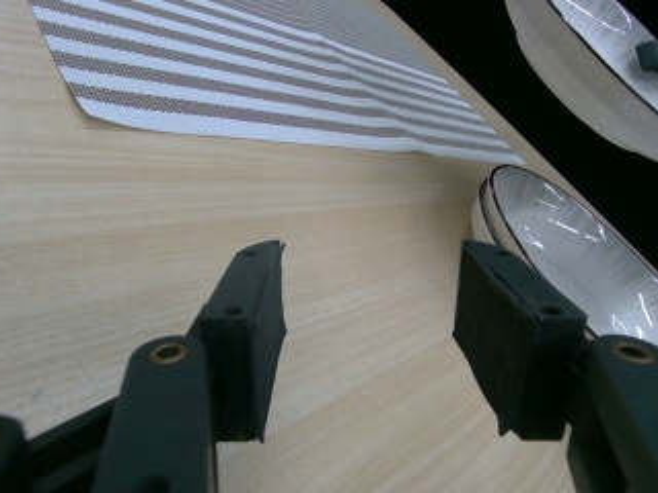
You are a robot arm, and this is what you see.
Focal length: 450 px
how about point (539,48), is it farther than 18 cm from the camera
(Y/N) Y
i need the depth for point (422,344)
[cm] 19.5 cm
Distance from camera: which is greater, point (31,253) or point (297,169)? point (297,169)
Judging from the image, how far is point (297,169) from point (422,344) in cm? 10.8 cm
